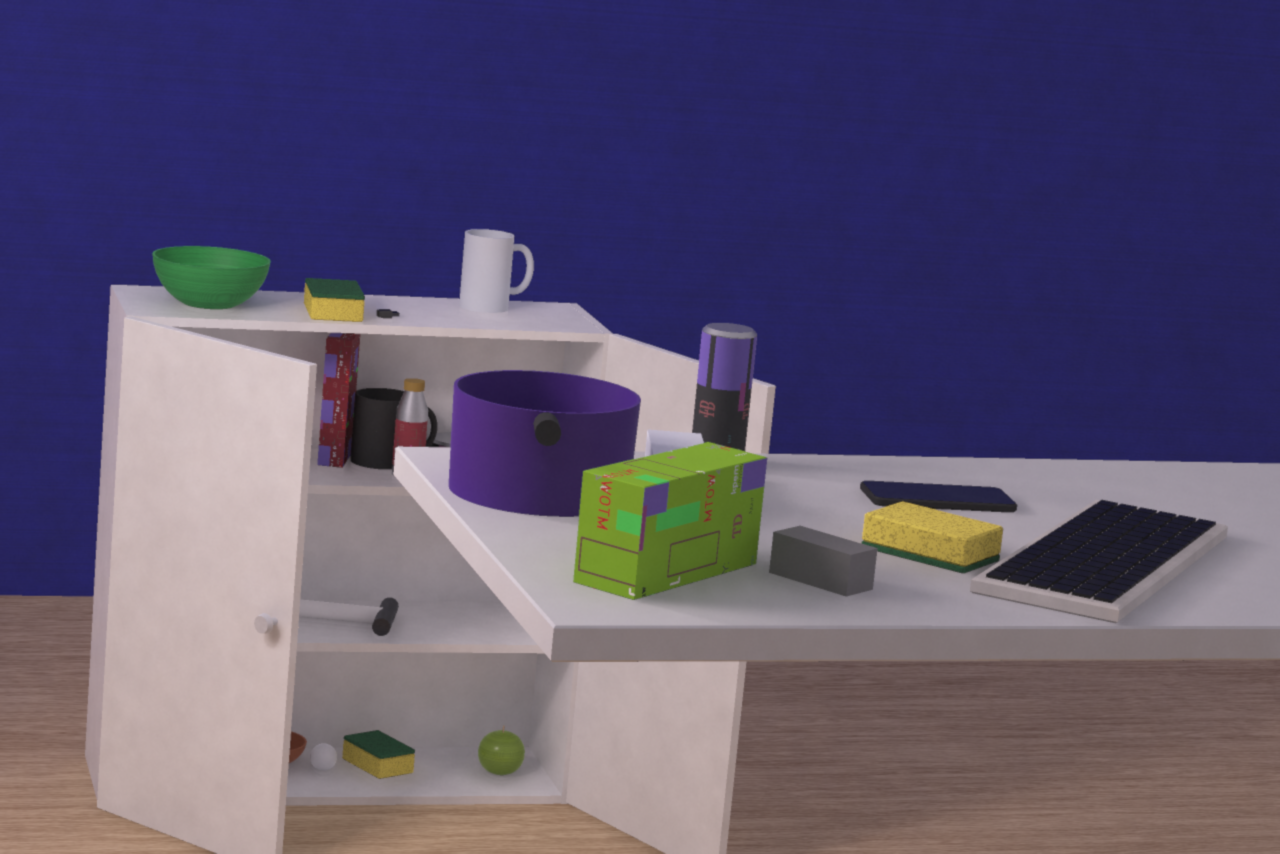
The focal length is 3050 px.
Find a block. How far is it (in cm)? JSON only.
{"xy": [823, 560], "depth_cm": 255.3}
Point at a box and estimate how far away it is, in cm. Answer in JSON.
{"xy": [669, 519], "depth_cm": 248.9}
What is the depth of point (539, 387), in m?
2.846
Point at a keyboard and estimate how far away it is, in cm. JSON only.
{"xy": [1101, 560], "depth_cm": 266.8}
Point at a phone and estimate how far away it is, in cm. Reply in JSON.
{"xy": [939, 496], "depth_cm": 287.9}
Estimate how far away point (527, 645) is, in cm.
443.5
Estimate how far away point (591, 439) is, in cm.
269.9
